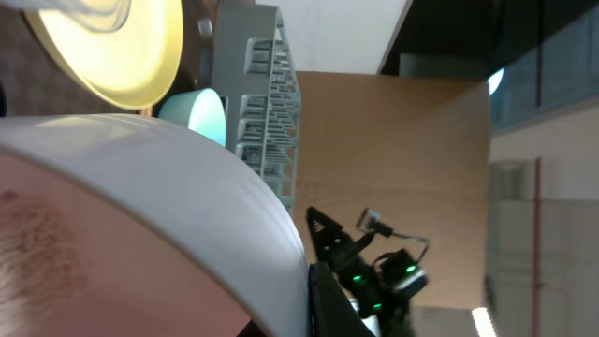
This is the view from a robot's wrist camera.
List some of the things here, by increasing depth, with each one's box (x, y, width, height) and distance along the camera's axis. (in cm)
- yellow plate: [25, 0, 158, 110], 29.1 cm
- light blue cup: [159, 89, 67, 57], 41.2 cm
- gray plastic dish rack: [212, 0, 89, 214], 48.7 cm

